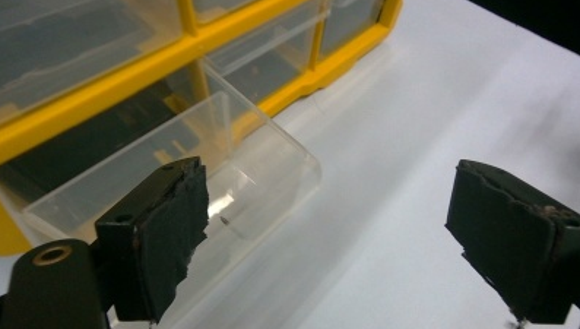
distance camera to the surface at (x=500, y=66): 37.6 centimetres
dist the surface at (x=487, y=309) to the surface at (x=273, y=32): 25.3 centimetres
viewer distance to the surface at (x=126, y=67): 16.3 centimetres
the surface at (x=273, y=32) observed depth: 22.0 centimetres
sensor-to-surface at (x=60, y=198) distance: 15.1 centimetres
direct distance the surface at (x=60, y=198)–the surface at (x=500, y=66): 44.9 centimetres
